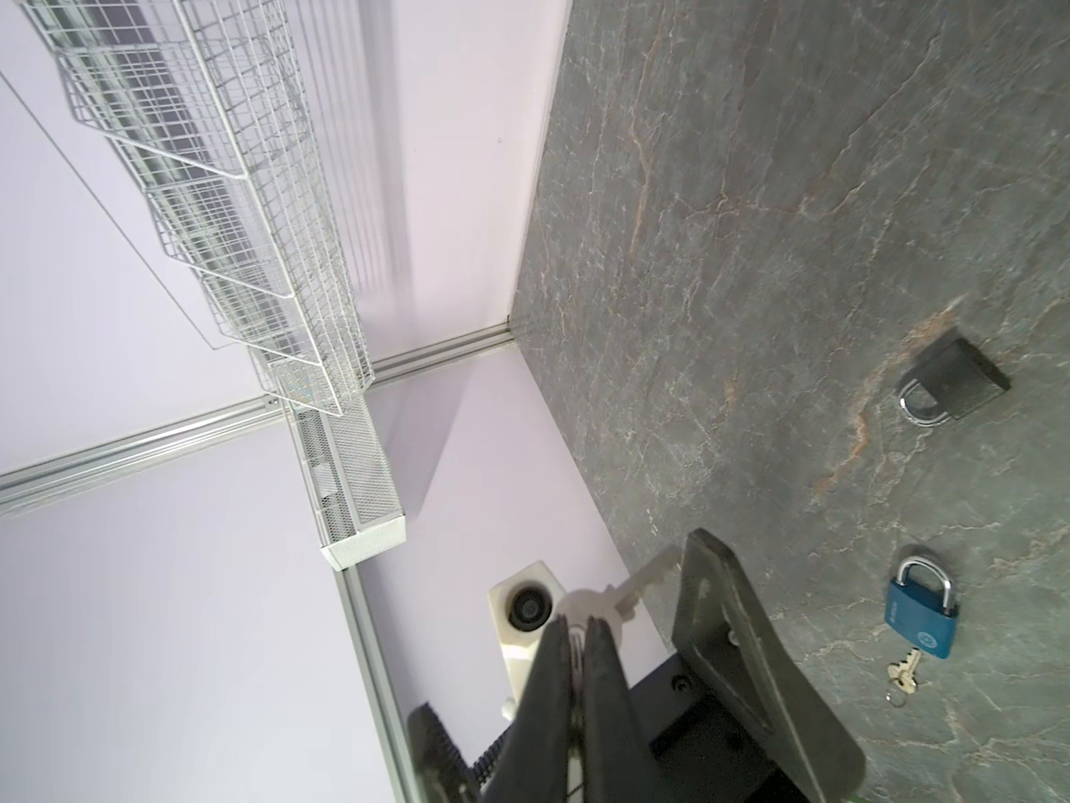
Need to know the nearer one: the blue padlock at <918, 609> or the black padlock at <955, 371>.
That would be the black padlock.

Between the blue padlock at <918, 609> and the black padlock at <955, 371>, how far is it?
Around 15.5 cm.

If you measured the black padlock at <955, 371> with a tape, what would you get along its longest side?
I'd say 5.4 cm.

